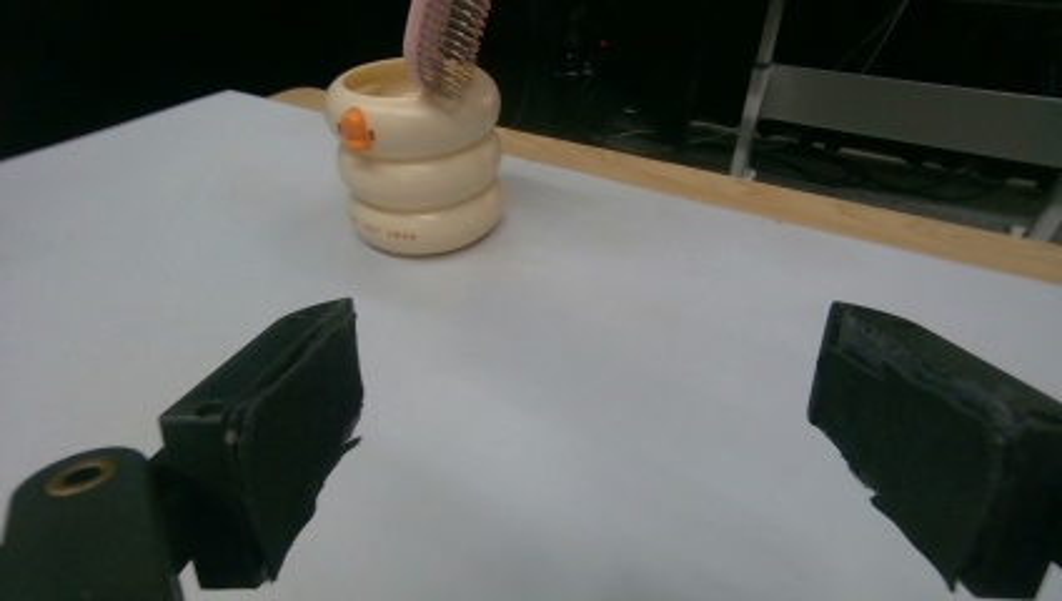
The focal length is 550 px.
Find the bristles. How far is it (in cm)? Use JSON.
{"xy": [454, 38], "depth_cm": 25.7}
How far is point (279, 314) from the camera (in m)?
0.300
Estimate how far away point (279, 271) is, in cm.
33.3
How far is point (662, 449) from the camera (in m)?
0.227
